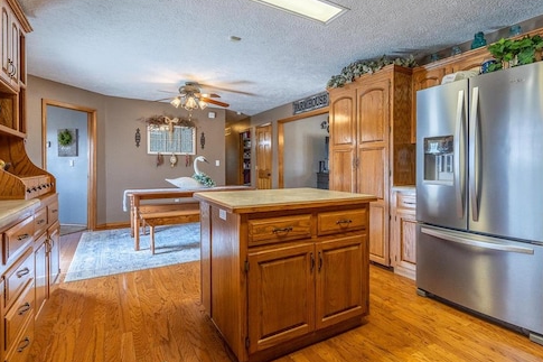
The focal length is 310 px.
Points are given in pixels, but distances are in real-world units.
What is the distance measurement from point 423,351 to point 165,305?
1923 mm

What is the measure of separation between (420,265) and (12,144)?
363 centimetres

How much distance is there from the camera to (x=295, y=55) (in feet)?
11.2

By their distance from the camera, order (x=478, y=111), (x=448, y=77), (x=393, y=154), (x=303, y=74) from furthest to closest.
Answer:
(x=303, y=74) > (x=393, y=154) > (x=448, y=77) > (x=478, y=111)

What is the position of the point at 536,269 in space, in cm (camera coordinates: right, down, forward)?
(168, 56, 189)

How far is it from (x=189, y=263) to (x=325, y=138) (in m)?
4.88

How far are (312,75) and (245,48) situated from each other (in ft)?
4.23

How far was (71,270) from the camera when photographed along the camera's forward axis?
11.5 feet

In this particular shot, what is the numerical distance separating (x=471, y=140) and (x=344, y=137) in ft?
5.64

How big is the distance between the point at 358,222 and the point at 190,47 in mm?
2439

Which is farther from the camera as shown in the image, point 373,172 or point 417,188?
point 373,172

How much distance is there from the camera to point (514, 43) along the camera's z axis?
80.4 inches

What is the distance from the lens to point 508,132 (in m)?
1.96

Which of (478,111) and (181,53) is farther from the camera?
(181,53)

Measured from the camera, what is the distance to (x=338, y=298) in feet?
6.61

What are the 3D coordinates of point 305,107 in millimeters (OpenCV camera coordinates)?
(641, -1388, 5770)

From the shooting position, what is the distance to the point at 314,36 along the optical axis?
113 inches

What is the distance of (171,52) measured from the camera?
336 centimetres

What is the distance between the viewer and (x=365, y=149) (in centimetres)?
346

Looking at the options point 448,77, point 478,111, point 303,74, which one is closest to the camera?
point 478,111

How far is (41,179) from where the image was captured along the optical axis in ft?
8.62

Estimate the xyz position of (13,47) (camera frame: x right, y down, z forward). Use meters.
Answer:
(-1.89, -0.99, 2.41)

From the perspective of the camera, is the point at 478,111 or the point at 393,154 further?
the point at 393,154
